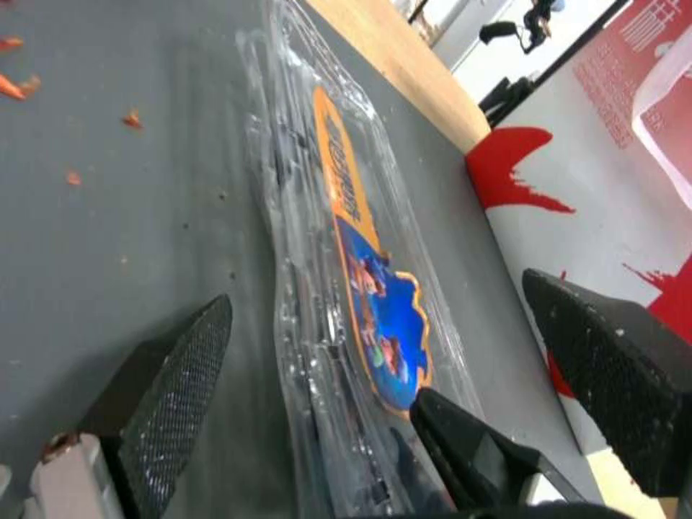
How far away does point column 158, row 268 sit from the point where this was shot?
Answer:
Maybe 4.8 in.
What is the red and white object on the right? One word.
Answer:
Bag
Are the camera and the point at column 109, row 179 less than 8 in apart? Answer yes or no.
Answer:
Yes
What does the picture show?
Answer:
A gripper with dark textured fingers is over a clear plastic package with an orange and blue label on a grey surface, with small orange scraps to the left and a red and white bag to the right.
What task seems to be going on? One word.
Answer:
Cleaning
